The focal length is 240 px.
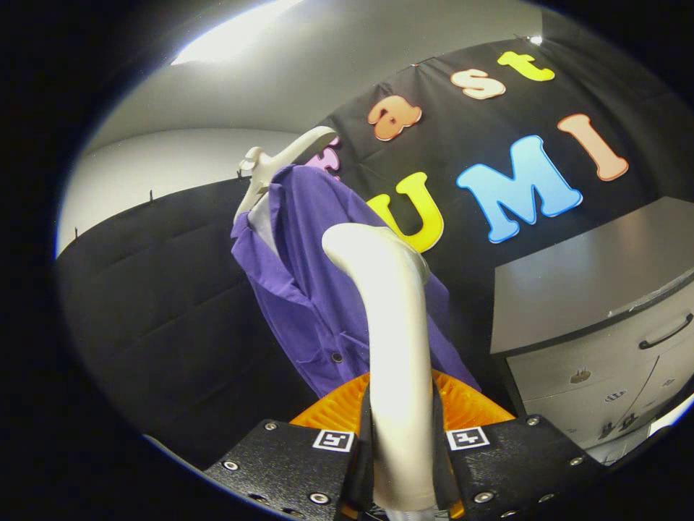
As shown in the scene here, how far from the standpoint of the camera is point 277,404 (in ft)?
2.75

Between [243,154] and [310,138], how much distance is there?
2.10 meters

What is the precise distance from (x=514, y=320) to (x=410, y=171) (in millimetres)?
734

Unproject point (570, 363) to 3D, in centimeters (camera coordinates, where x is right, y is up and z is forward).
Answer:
(28.1, -15.7, 17.5)

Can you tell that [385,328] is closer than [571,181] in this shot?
Yes

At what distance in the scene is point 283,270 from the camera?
1.531ft

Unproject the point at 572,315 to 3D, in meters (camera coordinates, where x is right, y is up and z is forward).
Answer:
(0.279, -0.079, 0.190)

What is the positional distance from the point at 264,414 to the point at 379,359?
3.393ft

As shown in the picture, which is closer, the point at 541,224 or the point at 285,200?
the point at 285,200

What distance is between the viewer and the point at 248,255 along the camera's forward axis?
0.49 metres

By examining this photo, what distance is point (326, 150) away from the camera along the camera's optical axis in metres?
1.00

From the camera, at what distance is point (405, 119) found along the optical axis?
2.566 ft

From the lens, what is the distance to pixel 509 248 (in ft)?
2.11

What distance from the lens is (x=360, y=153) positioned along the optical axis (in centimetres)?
92.5

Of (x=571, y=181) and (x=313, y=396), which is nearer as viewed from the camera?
(x=571, y=181)

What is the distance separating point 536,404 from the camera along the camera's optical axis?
223 millimetres

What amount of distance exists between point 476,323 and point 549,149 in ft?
2.55
